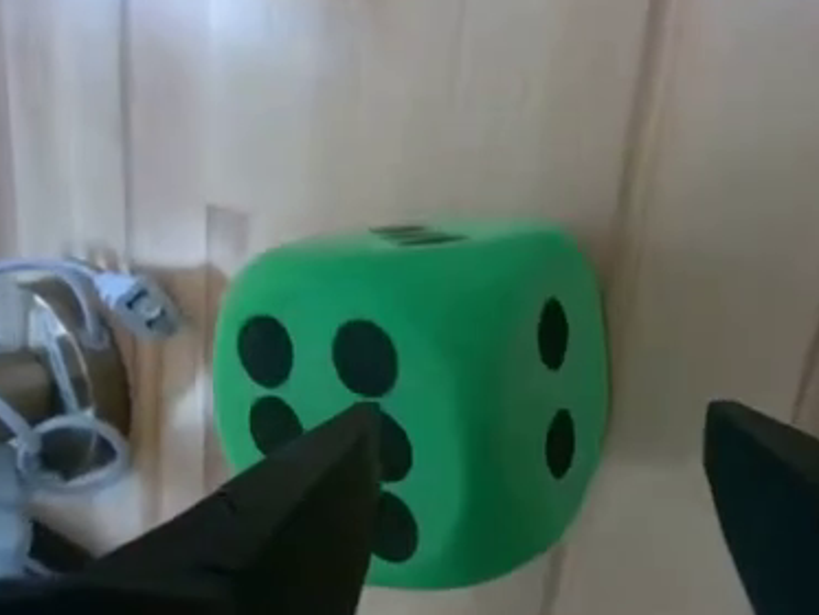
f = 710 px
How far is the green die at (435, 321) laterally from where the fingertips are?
2.0 cm left.
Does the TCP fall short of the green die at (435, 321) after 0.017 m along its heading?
Yes.
